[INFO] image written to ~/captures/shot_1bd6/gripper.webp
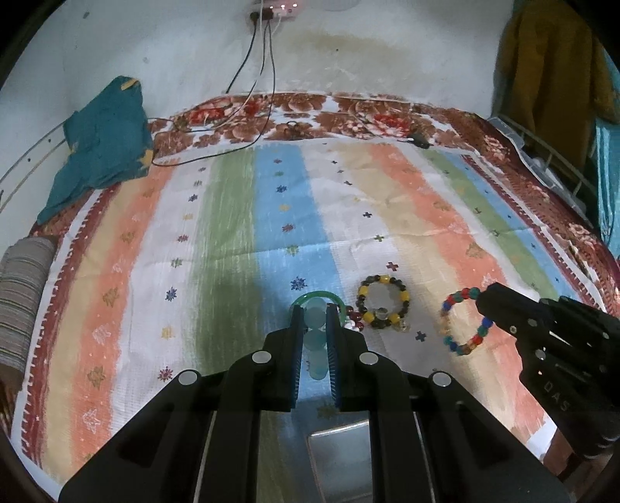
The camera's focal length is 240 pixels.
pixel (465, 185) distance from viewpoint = 0.555m
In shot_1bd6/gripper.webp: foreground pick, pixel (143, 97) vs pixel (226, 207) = Pixel (226, 207)
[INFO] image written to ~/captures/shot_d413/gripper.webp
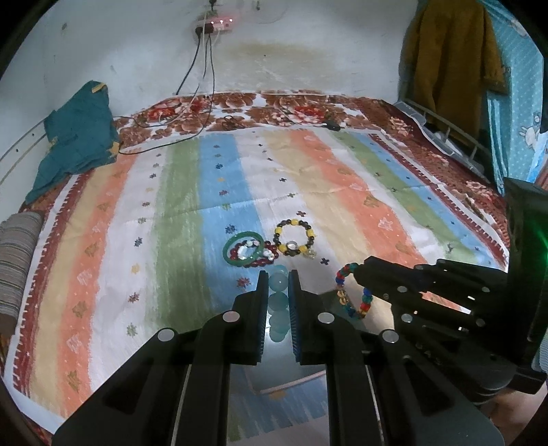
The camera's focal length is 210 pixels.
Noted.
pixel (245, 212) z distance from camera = 0.418m
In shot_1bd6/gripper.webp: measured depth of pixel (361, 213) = 0.425m
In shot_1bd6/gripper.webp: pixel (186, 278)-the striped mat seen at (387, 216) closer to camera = Pixel (186, 278)
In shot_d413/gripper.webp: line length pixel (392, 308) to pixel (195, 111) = 0.982m
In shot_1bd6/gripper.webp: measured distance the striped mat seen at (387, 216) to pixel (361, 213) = 0.049m
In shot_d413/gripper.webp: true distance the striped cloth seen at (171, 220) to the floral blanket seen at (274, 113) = 0.664m
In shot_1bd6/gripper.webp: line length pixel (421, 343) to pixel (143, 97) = 1.170m
